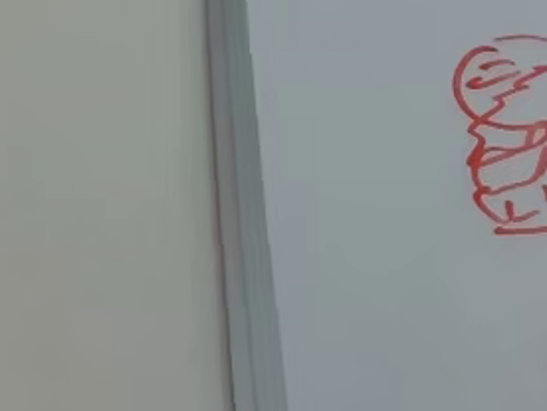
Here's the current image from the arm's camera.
camera range to the spot at column 488, row 60:
509 mm
camera range to the spot at column 181, row 376:
414 mm
camera range to the spot at column 355, row 306:
434 mm
camera range to the spot at column 108, row 304:
428 mm
